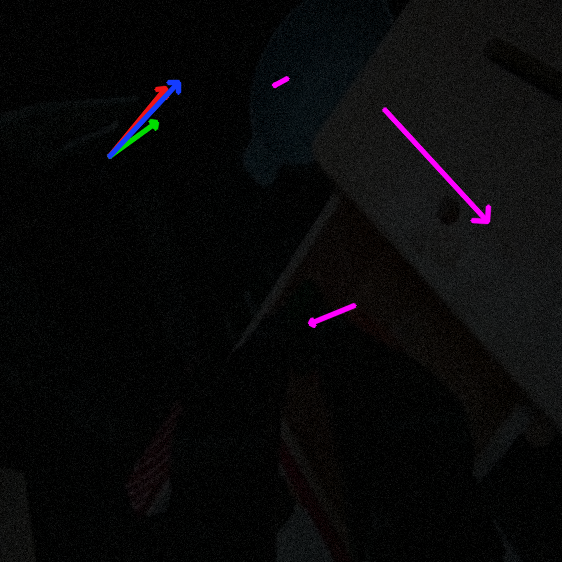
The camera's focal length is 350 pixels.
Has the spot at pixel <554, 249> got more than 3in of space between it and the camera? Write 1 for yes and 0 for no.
1

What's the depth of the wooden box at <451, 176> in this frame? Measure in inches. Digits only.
6

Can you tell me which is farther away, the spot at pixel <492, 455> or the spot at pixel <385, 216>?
spot at pixel <385, 216>

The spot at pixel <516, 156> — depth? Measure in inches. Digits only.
5

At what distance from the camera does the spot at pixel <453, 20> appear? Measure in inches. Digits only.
6

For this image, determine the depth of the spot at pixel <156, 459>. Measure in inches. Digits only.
11

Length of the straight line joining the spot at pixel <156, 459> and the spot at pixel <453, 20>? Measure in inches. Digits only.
12

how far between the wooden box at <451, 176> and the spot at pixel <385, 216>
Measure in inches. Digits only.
1

